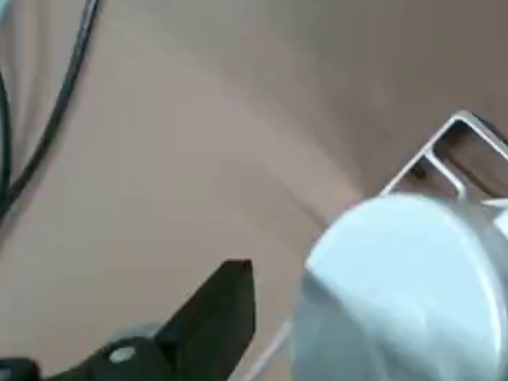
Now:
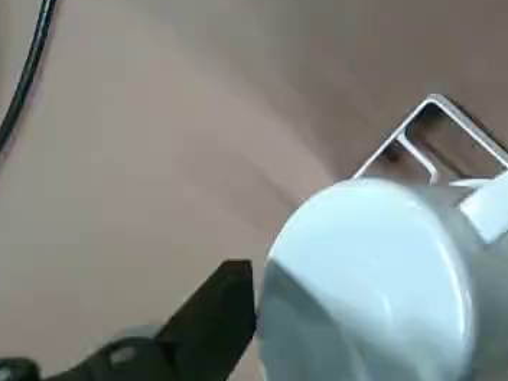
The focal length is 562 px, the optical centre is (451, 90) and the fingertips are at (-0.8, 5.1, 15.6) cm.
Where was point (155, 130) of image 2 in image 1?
[185, 150]
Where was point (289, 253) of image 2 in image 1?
[323, 265]
